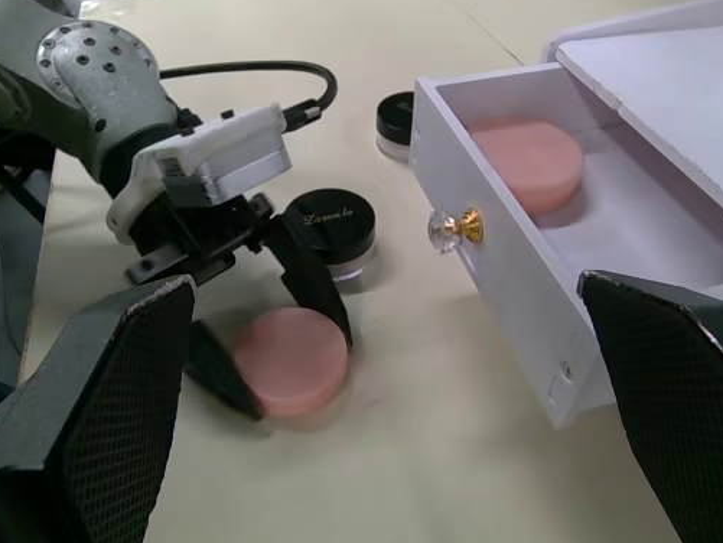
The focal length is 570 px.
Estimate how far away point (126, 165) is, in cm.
26.1
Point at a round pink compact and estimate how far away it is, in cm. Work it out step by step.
Location: (292, 353)
Edges: (251, 388), (339, 330)
Size in the image = √((339 - 251)² + (388 - 330)²) = 105 px
True size ≈ 5.0 cm
Depth = focal length · true size / size in the image = 570 · 5.0 / 105 = 27.1 cm
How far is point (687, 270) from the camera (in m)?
0.21
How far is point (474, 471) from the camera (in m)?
0.23
